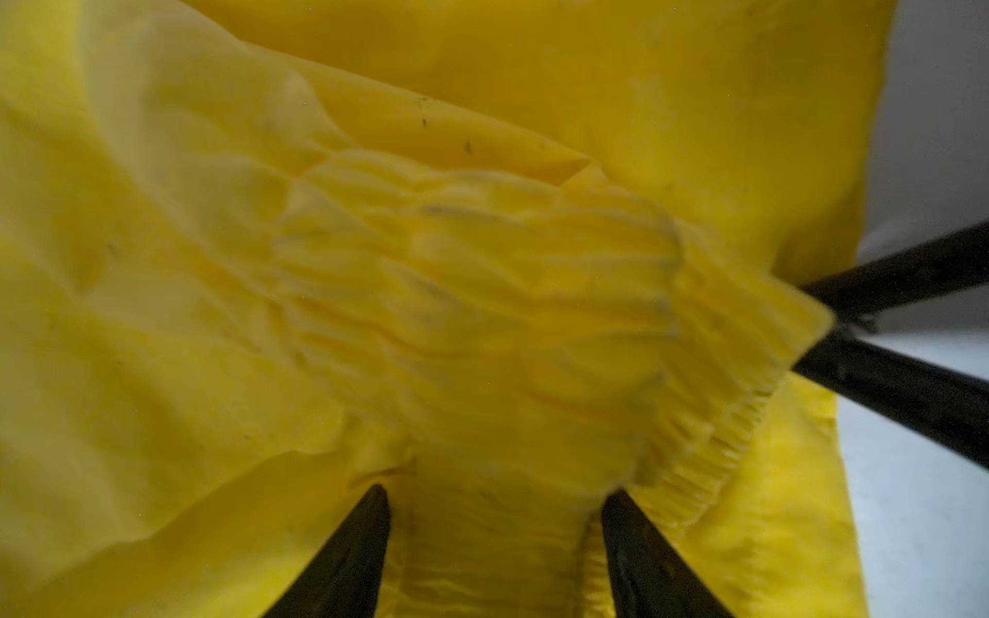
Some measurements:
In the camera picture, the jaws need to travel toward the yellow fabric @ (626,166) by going up.
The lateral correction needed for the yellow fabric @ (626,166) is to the right.
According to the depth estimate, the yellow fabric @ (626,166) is 9.3 cm from the camera.
